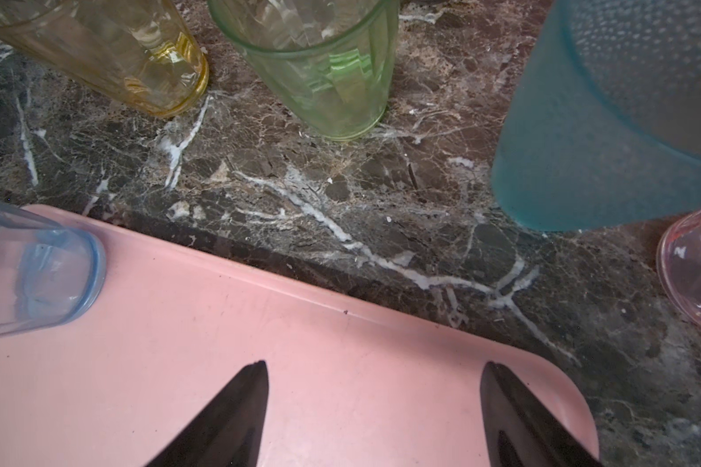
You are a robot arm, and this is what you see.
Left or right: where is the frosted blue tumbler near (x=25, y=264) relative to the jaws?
left
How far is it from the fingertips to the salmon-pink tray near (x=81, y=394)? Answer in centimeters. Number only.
20
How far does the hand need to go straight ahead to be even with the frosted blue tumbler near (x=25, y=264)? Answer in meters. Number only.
0.07
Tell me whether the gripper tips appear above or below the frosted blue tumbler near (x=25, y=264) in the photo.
below
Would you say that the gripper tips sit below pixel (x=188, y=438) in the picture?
no
